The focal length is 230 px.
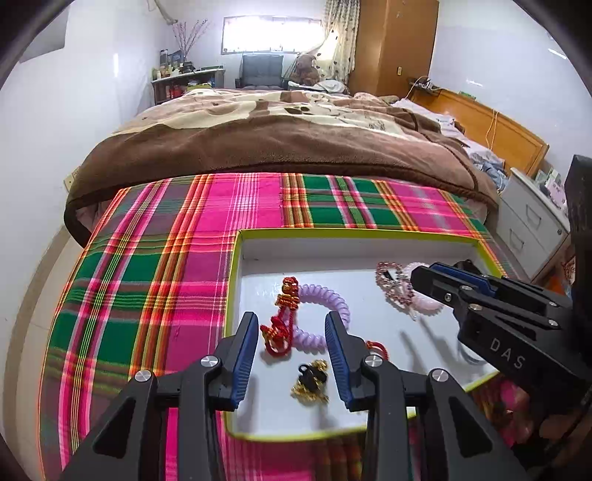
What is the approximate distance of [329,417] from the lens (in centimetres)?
11.9

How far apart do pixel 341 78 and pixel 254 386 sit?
2945mm

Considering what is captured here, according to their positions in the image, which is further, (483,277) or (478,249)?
(478,249)

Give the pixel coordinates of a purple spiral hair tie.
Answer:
(326, 307)

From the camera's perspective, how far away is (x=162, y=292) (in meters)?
0.171

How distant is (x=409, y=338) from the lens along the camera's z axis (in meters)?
0.160

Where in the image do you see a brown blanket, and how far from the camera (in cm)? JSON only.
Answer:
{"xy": [278, 141], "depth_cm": 57.7}

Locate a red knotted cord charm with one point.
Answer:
(285,318)

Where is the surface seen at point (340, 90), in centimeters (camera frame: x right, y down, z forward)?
(51.9, -184.1, 194.6)

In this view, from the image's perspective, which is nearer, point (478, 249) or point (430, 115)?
point (478, 249)

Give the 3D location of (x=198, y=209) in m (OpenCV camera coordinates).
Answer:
(-0.112, -0.059, 0.249)

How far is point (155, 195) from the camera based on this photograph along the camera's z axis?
260 millimetres

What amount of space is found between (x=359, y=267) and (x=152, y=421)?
19.4 centimetres

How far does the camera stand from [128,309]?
0.505 feet

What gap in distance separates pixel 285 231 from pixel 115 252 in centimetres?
18.5

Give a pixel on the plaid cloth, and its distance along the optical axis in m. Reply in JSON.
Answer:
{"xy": [148, 266], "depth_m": 0.186}

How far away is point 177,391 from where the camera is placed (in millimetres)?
65

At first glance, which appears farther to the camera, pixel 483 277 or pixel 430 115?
pixel 430 115

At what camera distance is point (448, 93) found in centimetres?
114.3

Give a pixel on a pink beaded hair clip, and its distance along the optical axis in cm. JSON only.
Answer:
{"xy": [392, 285], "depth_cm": 19.0}

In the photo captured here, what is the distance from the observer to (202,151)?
52.2 centimetres

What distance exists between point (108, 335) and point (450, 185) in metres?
0.924
